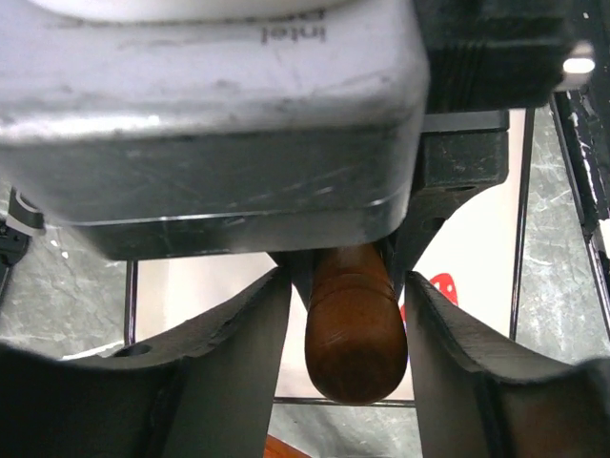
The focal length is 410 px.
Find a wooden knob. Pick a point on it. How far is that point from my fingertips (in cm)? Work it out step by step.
Where the fingertips would meet: pixel (347, 280), depth ≈ 14.9 cm
Wooden knob: pixel (355, 350), depth ≈ 10.5 cm
Ahead = object depth - fingertip depth = 10.5 - 14.9 = -4.4 cm
Right of the fingertips ≈ 0.4 cm
Down from the fingertips ≈ 1.3 cm
Straight-line distance = √(ahead² + right² + down²) = √((-4.4)² + 0.4² + 1.3²) = 4.6 cm
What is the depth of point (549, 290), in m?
0.310
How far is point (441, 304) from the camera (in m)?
0.108
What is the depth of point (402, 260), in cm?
15.4
